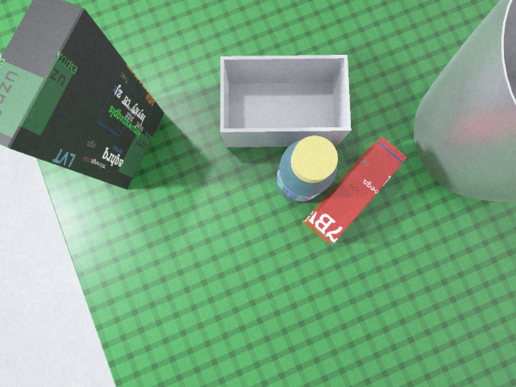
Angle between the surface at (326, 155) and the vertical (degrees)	90
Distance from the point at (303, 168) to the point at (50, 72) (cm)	15.3
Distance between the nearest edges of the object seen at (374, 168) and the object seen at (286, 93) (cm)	2.3
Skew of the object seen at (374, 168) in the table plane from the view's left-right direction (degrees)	48
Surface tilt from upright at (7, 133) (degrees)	90
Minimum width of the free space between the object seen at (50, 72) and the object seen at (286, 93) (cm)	5.9
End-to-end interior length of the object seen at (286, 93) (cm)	10.1
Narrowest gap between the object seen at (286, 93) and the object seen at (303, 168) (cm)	1.2
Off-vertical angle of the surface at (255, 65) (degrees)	0
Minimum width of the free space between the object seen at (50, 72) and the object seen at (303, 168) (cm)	12.3
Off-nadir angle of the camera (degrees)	7
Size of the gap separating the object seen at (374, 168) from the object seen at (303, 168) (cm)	0.7
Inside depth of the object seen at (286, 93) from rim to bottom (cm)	4.5
